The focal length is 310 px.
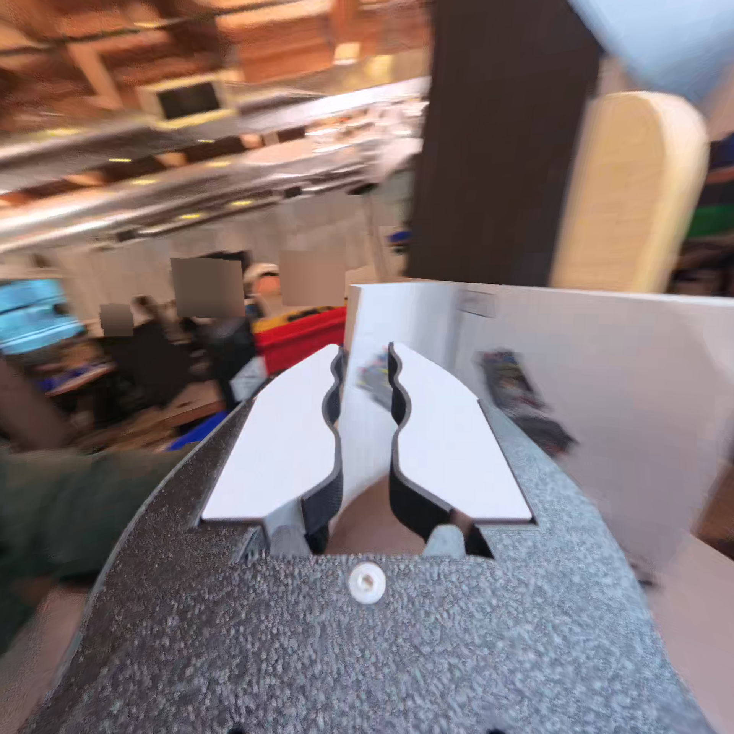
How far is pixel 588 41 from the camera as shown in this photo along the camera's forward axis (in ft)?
0.516

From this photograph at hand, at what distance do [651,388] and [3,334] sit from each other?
7114mm

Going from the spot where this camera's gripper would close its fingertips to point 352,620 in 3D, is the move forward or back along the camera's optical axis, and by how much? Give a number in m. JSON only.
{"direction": "back", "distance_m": 0.099}

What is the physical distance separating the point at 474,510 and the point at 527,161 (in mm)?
223

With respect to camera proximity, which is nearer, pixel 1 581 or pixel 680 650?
pixel 680 650

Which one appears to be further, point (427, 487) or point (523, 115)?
point (523, 115)

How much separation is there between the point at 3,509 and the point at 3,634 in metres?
0.184

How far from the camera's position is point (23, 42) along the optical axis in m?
2.463

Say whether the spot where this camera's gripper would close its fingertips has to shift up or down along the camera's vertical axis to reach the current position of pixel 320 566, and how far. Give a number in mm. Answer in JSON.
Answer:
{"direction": "down", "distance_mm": 42}

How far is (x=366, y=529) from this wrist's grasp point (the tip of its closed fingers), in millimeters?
341

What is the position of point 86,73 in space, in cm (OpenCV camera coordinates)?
(-245.3, -257.0, 269.7)

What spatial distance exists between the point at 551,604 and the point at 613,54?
22.5 centimetres

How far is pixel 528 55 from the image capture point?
0.198 metres

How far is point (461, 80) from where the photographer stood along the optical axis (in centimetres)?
27.8

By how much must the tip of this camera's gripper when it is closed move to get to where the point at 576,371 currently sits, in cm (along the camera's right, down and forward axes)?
(10.5, 1.0, 1.0)

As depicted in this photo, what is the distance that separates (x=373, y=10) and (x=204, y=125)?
2243mm

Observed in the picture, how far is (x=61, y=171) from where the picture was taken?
299.3 centimetres

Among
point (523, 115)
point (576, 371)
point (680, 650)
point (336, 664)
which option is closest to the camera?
point (336, 664)

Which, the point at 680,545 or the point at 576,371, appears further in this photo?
the point at 576,371

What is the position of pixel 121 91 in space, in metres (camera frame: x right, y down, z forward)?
(-2.641, -2.961, 3.311)

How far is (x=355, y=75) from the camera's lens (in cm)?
322.6

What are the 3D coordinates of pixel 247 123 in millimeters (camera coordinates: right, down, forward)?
(-1226, -2506, 3171)

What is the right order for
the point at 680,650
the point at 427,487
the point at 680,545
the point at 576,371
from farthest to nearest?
the point at 680,650 > the point at 576,371 > the point at 680,545 > the point at 427,487

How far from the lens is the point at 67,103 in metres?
3.203

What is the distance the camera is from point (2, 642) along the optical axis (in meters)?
0.378

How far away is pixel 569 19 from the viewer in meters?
0.169

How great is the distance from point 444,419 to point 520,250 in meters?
0.166
